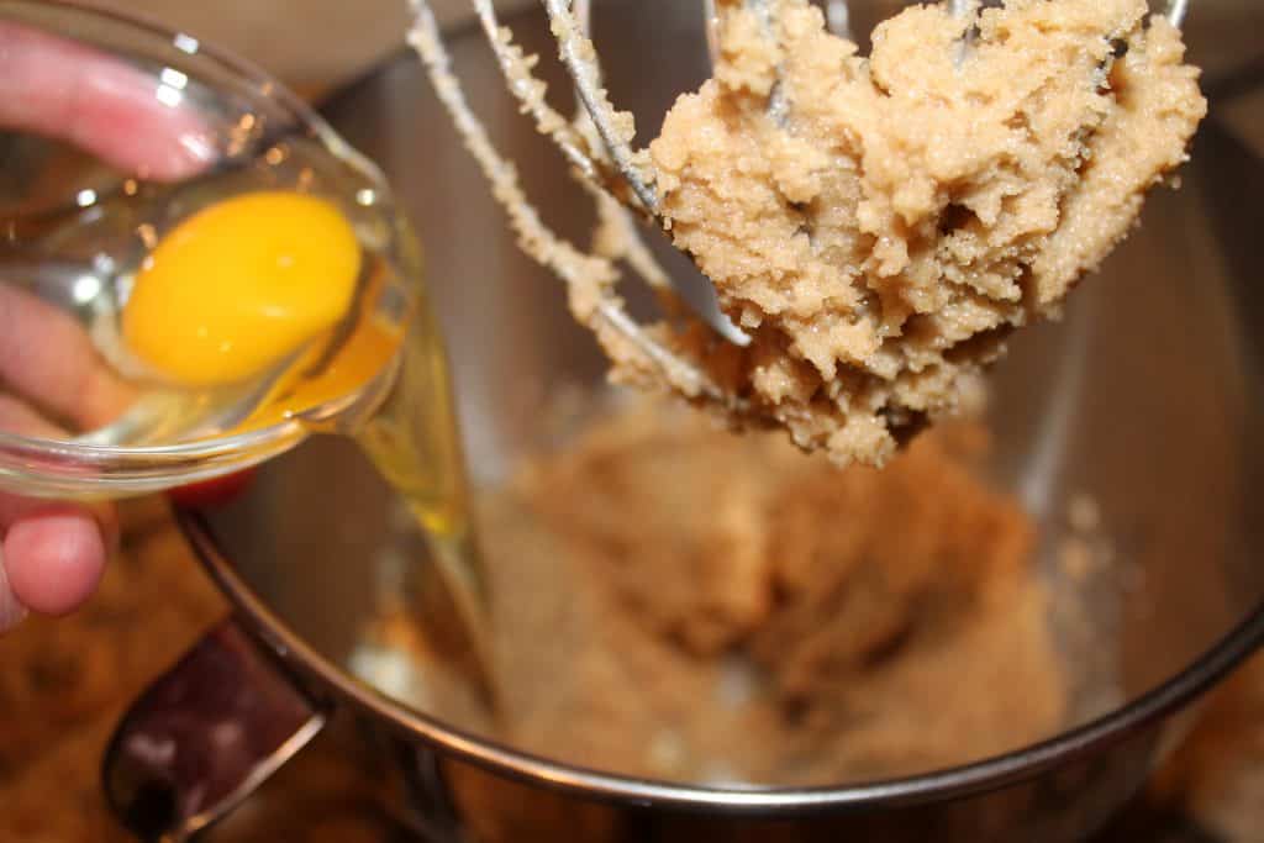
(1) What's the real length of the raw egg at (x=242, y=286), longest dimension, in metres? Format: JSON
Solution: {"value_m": 0.040}
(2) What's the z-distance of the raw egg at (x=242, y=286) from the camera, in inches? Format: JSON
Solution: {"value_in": 11.4}
